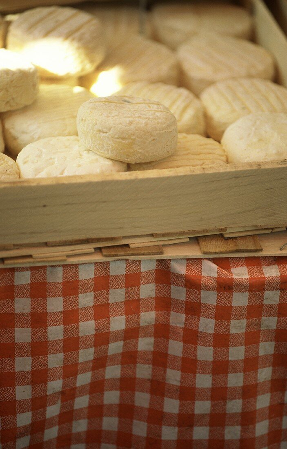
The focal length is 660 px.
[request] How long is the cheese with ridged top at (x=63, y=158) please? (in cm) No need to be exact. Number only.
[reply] 8
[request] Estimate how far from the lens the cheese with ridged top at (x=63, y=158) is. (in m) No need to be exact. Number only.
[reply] 0.49
